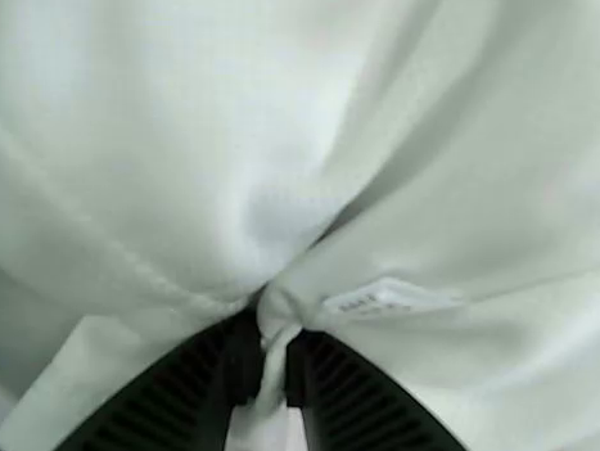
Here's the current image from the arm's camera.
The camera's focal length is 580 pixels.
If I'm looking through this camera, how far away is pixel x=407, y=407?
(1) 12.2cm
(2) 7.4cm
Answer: (1)
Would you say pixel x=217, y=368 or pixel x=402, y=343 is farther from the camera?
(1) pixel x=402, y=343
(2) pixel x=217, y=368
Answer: (1)
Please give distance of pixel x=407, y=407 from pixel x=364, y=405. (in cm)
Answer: 0.9cm
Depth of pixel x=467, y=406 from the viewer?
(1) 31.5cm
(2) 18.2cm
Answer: (2)
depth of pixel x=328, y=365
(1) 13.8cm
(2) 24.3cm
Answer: (1)
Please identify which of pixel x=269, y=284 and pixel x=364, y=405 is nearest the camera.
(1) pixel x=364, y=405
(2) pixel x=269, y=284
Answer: (1)
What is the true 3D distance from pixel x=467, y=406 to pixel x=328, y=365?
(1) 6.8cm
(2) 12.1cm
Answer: (1)
